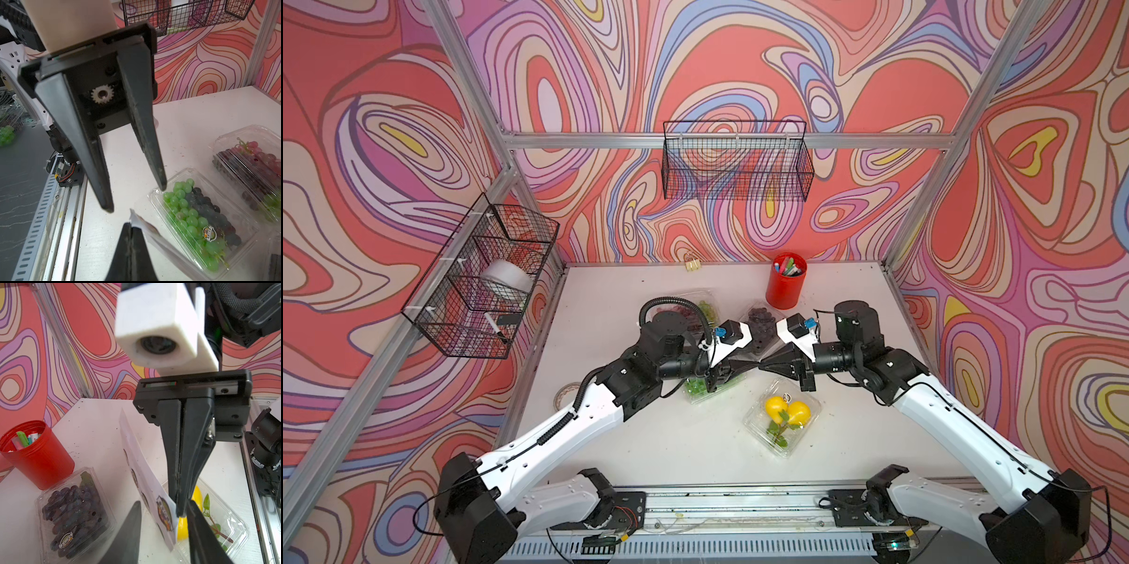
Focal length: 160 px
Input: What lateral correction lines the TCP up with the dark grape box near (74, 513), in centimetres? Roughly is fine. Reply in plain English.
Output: Measured sideways from the fingers, the position of the dark grape box near (74, 513) is 18 centimeters to the left.
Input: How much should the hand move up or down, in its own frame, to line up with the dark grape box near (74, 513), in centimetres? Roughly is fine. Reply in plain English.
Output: In the end effector frame, the vertical misalignment between the approach axis and the dark grape box near (74, 513) is 22 centimeters down.
